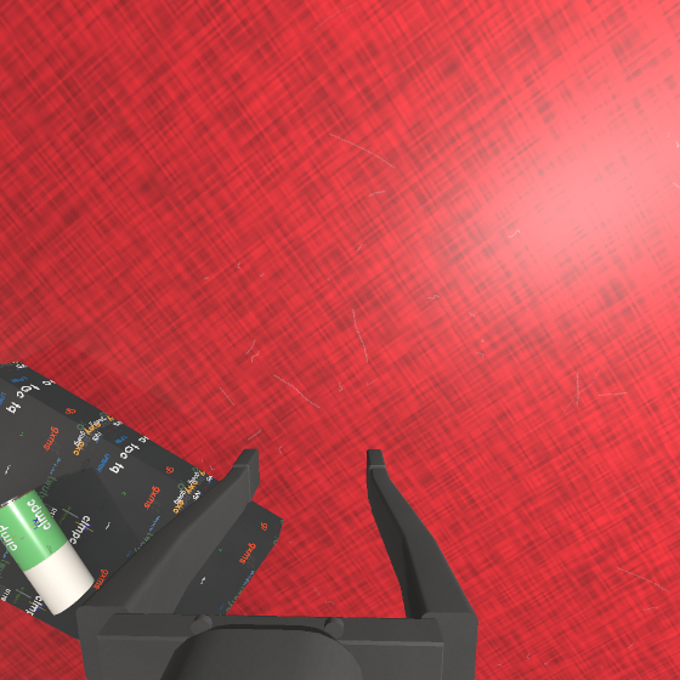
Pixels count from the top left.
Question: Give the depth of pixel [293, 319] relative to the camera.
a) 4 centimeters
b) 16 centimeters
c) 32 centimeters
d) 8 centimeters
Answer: b

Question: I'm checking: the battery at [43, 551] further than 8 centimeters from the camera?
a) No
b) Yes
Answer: b

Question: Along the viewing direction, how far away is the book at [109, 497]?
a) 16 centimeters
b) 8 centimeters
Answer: a

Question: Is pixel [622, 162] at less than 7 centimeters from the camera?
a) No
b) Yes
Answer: a

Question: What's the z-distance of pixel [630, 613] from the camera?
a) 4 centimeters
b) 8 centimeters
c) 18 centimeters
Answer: c

